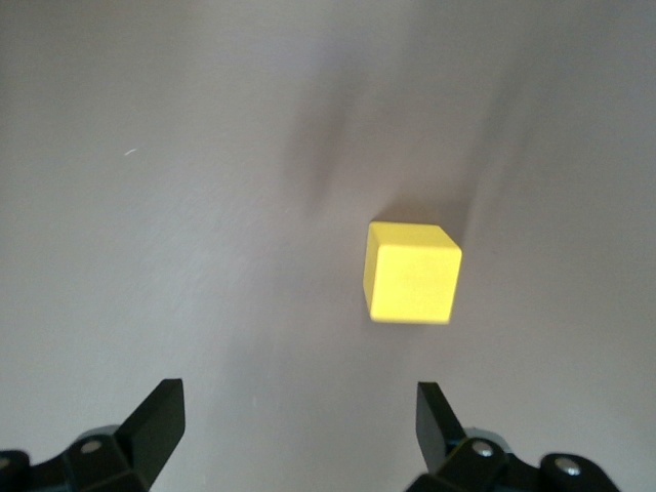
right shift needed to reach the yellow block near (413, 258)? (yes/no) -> Yes
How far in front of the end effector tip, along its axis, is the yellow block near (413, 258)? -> Approx. 0.079 m
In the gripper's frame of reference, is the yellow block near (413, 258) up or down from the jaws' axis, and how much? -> 0.044 m up
